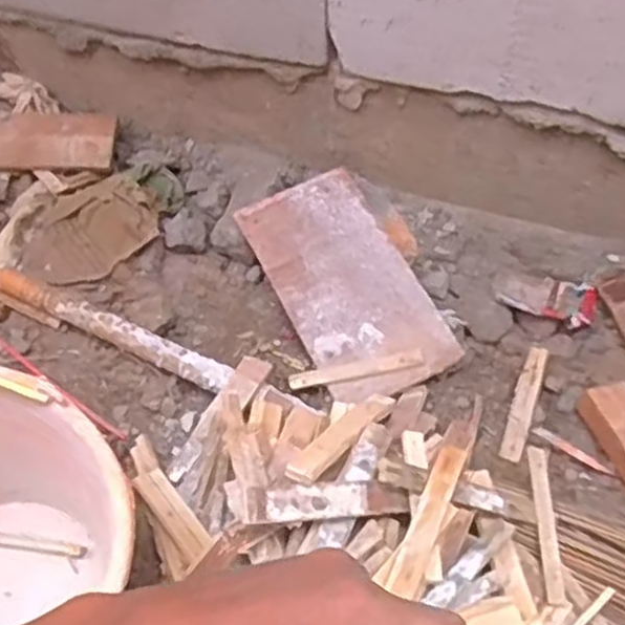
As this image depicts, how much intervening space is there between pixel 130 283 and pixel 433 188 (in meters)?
0.45

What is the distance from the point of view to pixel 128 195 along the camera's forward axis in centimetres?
113.0

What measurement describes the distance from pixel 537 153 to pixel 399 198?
193 mm

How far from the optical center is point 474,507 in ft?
2.57

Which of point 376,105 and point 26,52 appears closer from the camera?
point 376,105

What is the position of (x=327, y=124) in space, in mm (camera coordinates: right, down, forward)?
(21, -257, 1135)

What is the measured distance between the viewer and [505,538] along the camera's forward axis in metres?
0.79

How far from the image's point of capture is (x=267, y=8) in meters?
1.04

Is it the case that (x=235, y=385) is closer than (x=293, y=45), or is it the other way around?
(x=235, y=385)

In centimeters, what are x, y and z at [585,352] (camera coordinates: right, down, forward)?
(34.5, 5.1, 103.7)

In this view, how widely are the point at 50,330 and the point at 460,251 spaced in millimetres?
552

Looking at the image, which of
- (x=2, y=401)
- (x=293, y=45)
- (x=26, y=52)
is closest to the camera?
(x=2, y=401)

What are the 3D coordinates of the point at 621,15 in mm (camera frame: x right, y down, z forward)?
(322, -309, 876)

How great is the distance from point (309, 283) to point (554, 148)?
0.35 metres

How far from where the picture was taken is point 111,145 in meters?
1.18

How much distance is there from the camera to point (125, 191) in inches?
44.85

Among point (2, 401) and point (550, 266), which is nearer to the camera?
point (2, 401)

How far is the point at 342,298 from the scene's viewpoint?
40.28 inches

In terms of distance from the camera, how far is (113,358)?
1022 mm

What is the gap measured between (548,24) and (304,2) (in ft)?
0.93

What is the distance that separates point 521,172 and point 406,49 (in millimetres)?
242

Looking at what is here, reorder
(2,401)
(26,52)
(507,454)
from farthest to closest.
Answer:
(26,52)
(507,454)
(2,401)

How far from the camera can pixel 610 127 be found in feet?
3.20
